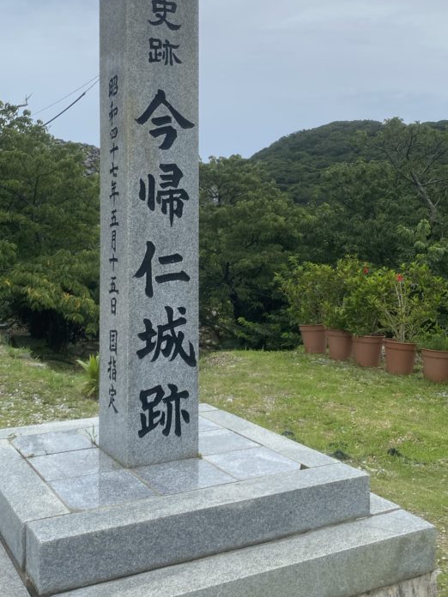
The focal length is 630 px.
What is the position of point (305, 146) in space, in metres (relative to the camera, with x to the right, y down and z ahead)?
(3.58, -6.67, 27.48)

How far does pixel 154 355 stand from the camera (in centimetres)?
320

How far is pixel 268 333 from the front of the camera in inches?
523

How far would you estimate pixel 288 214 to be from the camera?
14230mm

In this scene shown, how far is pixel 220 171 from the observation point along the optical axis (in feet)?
50.3

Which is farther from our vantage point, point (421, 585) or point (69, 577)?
point (421, 585)

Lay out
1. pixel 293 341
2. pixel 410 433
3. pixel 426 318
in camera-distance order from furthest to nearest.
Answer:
pixel 293 341
pixel 426 318
pixel 410 433

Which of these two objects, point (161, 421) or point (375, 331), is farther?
point (375, 331)

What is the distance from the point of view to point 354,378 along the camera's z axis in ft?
25.9

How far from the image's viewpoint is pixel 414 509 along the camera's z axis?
13.6 ft

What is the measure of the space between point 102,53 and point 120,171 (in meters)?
0.71

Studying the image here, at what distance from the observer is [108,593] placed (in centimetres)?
234

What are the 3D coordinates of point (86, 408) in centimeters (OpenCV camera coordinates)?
(-138, 109, 638)

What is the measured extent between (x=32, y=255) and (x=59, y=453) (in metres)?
9.05

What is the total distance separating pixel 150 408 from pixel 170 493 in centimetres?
49

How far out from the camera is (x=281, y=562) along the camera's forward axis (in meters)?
2.59

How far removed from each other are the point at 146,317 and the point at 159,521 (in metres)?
0.99

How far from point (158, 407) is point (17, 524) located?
2.95 feet

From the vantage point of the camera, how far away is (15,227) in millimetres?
11889

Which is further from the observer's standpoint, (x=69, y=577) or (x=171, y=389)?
(x=171, y=389)

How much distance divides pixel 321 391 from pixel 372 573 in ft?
14.8

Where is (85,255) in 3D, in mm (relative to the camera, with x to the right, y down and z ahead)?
(-2491, -780, 11255)

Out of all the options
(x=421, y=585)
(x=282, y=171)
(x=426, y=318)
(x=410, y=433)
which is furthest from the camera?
(x=282, y=171)
